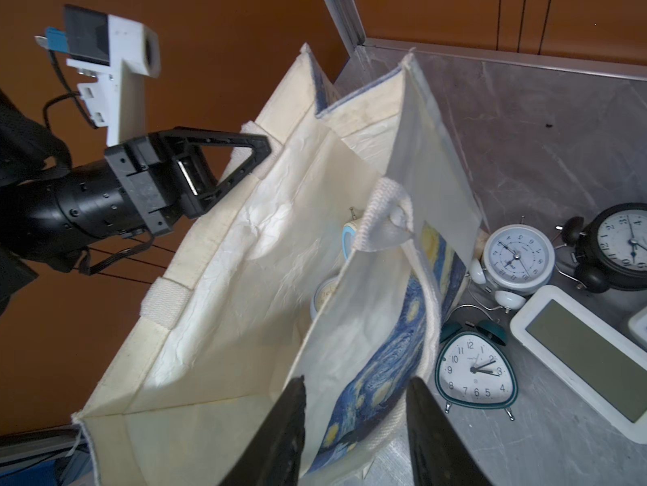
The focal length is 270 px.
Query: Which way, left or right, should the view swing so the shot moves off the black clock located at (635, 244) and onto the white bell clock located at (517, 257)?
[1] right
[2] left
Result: 2
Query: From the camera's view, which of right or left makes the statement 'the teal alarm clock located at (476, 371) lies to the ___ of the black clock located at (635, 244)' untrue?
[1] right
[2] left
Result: 1
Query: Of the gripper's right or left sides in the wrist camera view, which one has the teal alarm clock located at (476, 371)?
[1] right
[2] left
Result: 1
